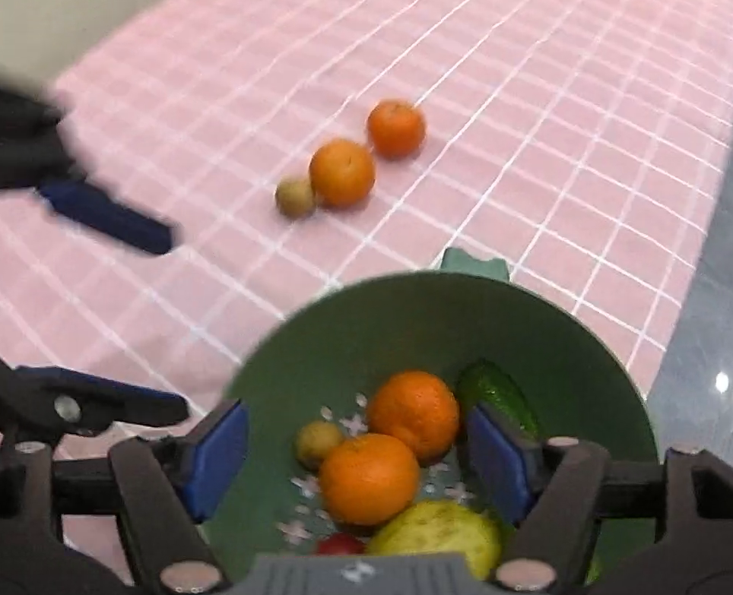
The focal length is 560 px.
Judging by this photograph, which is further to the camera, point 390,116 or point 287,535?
point 390,116

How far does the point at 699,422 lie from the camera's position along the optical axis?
70.6 cm

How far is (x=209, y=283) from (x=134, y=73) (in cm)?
27.2

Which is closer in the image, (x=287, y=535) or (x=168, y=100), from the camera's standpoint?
(x=287, y=535)

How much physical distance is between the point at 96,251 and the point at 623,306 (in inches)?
14.45

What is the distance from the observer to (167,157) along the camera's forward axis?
1.398 feet

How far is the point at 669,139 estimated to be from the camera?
1.401ft

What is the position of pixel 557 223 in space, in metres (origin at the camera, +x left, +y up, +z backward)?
(-0.134, 0.051, -0.382)

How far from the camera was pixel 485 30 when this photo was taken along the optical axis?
507 millimetres

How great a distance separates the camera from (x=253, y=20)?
526 mm

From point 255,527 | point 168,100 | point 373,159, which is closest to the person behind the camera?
point 255,527

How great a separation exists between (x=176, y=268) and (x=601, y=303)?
0.283m

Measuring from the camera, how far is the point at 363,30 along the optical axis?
50.7 cm

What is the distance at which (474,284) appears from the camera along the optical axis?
26.7 cm

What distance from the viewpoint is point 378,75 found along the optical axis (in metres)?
0.470

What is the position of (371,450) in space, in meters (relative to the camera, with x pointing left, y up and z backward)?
(-0.002, -0.070, -0.256)

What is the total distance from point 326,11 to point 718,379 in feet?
2.418

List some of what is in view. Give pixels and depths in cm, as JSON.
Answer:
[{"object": "bowl", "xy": [612, 375], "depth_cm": 24.1}]
